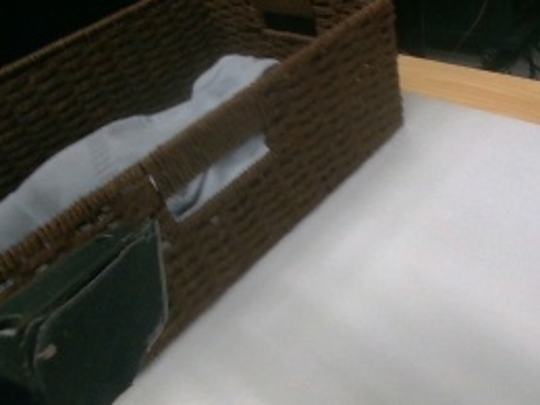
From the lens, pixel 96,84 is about 47.8 centimeters away.
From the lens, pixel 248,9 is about 47.3 centimeters away.
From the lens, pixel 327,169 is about 35.0 centimeters away.
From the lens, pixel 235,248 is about 31.5 centimeters away.
